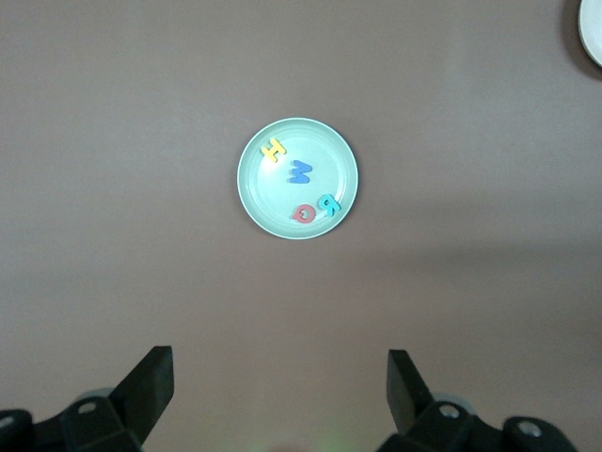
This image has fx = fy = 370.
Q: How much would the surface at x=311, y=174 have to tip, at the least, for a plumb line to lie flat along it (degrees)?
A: 88
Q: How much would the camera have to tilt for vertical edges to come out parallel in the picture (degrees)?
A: 81
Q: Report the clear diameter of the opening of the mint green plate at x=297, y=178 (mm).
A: 187
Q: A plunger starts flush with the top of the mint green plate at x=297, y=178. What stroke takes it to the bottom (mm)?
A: 18
